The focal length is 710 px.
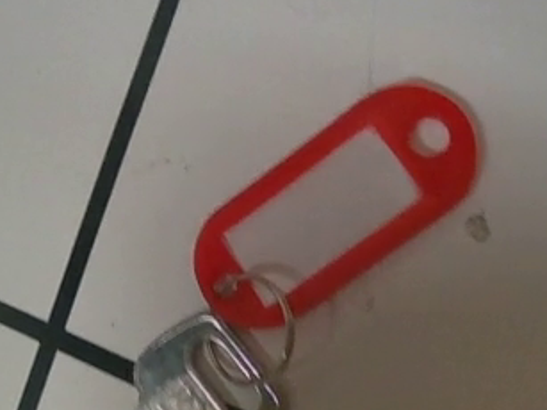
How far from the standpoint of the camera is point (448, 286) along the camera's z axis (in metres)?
0.106

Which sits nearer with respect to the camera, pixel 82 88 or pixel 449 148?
pixel 449 148

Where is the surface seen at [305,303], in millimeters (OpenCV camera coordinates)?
(5, 16, 110)

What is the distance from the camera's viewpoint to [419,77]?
112mm

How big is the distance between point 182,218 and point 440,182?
0.043 meters

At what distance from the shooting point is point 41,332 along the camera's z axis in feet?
0.408

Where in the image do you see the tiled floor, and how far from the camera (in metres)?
[542, 41], 0.107 metres

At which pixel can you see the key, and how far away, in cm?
(200, 407), 11.3 cm

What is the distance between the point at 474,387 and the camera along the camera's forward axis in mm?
102

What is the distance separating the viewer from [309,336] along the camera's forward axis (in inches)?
4.34

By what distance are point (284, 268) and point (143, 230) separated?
26mm

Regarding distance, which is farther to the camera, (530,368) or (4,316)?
(4,316)

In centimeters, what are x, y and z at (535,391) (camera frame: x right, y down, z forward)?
(3.8, 2.7, 10.0)

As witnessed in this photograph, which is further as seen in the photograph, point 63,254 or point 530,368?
point 63,254

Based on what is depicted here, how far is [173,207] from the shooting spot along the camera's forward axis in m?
0.121

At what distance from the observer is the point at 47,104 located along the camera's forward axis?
13.1 cm

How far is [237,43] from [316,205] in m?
0.032

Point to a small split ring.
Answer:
[264, 303]

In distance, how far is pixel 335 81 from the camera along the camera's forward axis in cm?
11.6

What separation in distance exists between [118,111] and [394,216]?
0.053 meters
